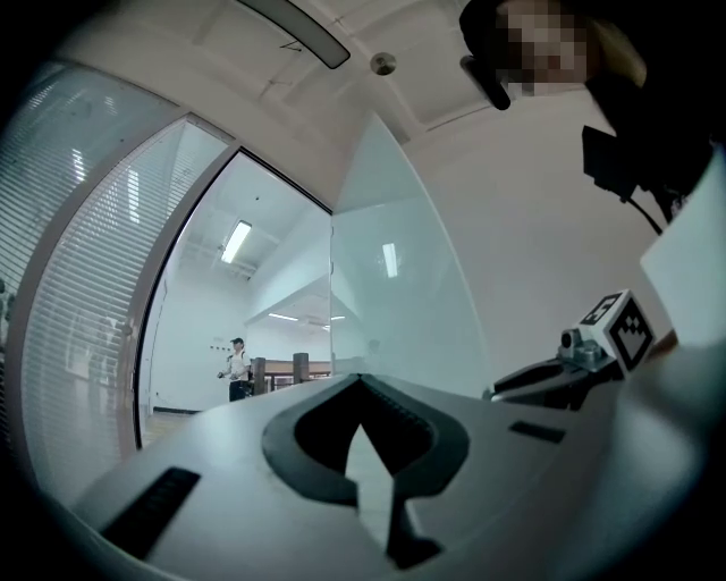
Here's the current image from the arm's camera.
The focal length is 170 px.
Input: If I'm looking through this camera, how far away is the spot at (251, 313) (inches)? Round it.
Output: 131 in
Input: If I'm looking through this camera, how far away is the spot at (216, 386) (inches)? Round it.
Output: 105 in
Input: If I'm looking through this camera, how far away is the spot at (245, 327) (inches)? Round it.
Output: 139 in
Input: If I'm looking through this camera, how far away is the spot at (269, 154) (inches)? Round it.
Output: 37 in
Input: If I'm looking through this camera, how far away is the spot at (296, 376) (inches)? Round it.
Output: 73 in
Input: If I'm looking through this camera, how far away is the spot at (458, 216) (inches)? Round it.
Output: 34 in
